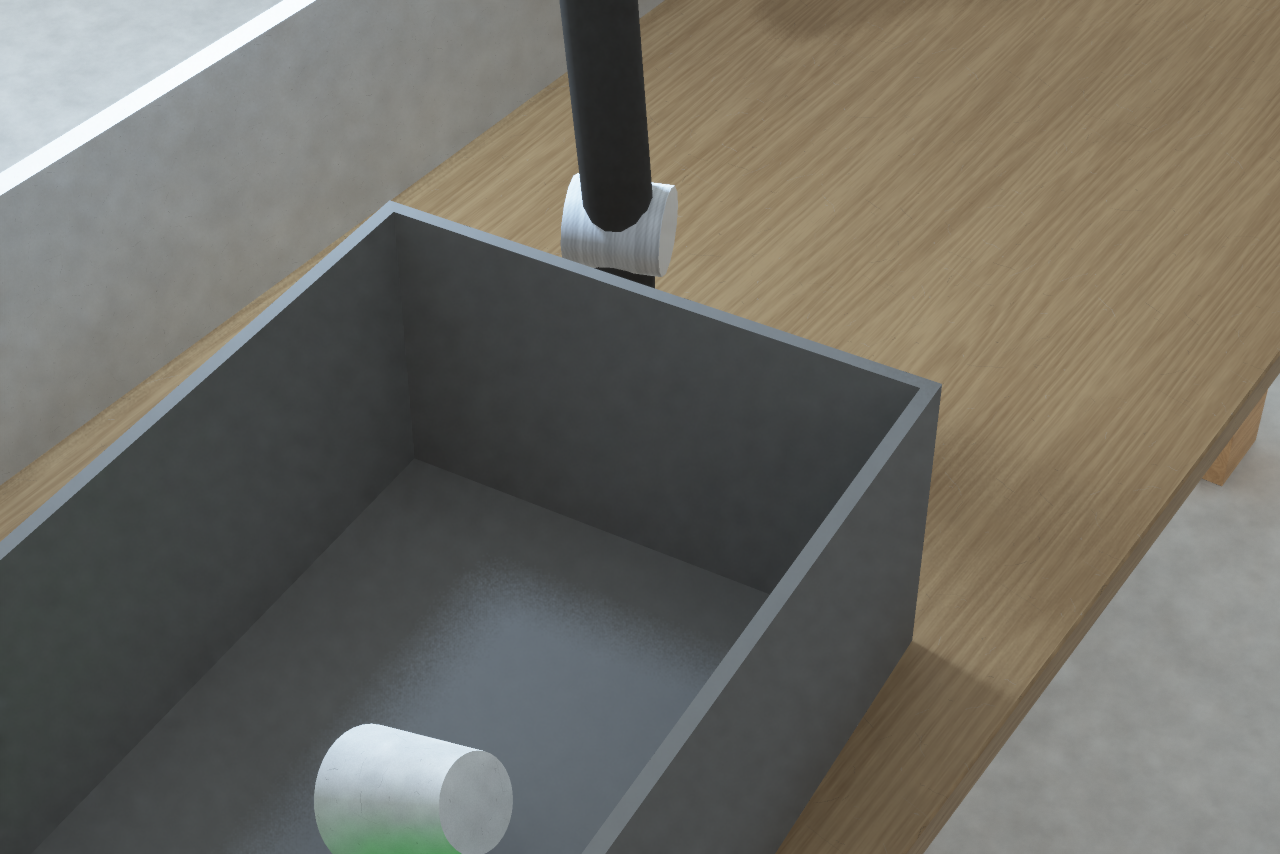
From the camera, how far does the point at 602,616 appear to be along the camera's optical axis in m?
1.476

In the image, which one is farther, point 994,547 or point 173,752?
point 994,547

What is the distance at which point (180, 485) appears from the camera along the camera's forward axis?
1338 millimetres

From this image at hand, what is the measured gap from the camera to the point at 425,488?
1575mm

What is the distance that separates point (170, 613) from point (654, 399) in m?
0.338

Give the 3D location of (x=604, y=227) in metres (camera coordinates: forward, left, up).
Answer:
(1.582, 0.026, 0.144)

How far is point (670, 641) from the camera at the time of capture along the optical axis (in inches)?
57.43

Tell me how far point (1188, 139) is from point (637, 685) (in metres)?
0.818

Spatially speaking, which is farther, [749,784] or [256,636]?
[256,636]

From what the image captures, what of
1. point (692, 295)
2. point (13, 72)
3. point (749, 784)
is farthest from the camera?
point (13, 72)

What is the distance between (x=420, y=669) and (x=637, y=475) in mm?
197

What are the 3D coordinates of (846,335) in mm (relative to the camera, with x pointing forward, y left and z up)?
(1718, -161, 72)

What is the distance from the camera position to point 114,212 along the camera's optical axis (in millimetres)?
1574

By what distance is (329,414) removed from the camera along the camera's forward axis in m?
1.470

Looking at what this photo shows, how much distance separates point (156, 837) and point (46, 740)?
3.63 inches

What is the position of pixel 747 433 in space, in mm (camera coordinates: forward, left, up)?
(1415, -69, -4)

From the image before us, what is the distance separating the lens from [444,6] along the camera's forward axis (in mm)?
1820

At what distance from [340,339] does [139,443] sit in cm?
20.3

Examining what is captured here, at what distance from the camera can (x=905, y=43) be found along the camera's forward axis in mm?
2060

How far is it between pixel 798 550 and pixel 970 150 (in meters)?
0.596

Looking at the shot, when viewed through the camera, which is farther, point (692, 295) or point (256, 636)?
point (692, 295)

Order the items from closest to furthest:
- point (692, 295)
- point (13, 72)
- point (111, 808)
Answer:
point (111, 808) < point (692, 295) < point (13, 72)

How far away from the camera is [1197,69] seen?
6.643 ft
